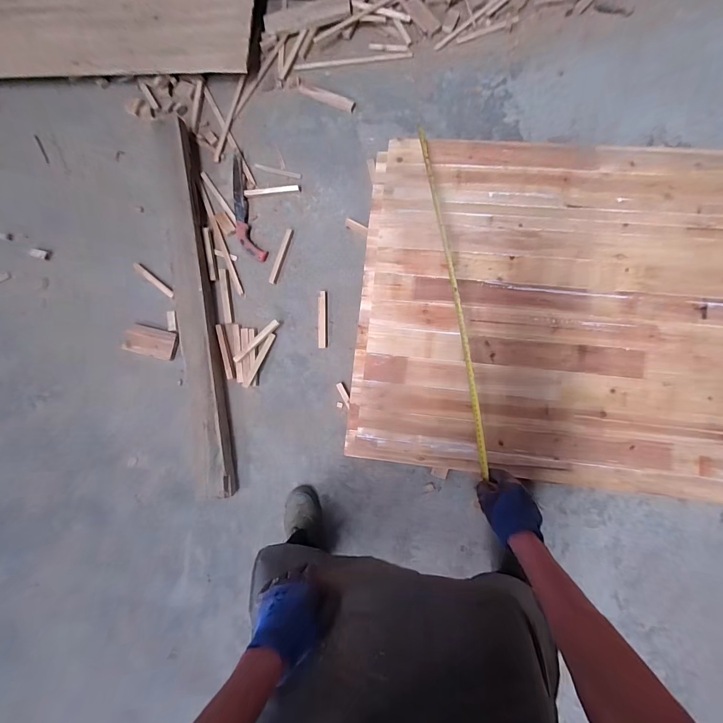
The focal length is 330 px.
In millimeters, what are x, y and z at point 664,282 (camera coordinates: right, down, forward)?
(798, -207, 880)

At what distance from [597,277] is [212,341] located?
111.4cm

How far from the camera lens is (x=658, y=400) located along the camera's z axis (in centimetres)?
86.7

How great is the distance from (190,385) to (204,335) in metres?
0.160

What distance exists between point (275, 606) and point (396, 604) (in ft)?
0.643

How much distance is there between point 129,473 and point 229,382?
43.8 centimetres

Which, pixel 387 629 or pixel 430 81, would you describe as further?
pixel 430 81

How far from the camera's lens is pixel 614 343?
0.878m

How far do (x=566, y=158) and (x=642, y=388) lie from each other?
668 millimetres

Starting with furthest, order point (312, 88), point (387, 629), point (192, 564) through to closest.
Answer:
1. point (312, 88)
2. point (192, 564)
3. point (387, 629)

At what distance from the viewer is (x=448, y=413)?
884 mm

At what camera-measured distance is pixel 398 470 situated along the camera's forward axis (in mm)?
980

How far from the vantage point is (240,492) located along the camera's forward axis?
40.25 inches

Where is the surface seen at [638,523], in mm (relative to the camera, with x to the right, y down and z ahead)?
(772, 450, 931)

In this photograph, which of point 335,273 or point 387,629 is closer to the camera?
point 387,629

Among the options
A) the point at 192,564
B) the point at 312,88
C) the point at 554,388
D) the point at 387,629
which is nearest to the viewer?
the point at 387,629

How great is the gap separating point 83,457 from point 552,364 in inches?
57.73

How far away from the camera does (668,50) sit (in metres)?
1.055

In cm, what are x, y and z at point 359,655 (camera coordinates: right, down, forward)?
(-0.3, 44.1, 50.2)

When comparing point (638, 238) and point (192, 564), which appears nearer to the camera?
point (638, 238)

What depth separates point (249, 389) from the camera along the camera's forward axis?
3.378ft

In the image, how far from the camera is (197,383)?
3.356ft

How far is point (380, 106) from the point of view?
112.8cm
